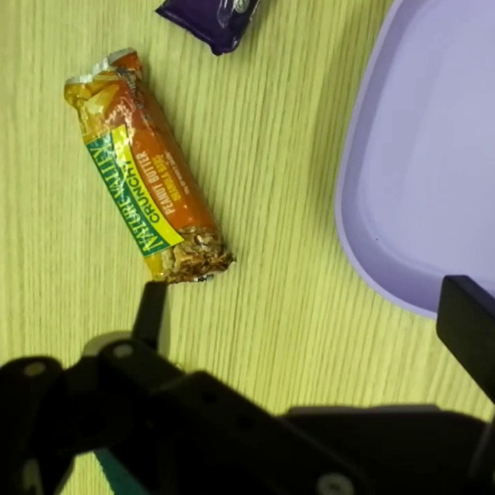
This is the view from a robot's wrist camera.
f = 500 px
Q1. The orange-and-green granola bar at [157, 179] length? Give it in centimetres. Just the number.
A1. 12.1

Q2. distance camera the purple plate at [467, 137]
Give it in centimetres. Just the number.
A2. 25.3

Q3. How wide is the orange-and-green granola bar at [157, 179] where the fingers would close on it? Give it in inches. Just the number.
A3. 1.7

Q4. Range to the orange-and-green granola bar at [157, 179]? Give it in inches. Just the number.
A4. 10.0

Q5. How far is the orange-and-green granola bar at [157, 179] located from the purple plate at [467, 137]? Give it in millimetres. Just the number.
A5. 158

